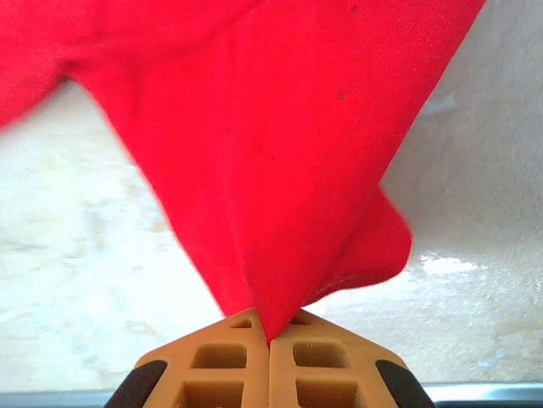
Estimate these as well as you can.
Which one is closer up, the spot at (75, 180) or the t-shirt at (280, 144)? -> The t-shirt at (280, 144)
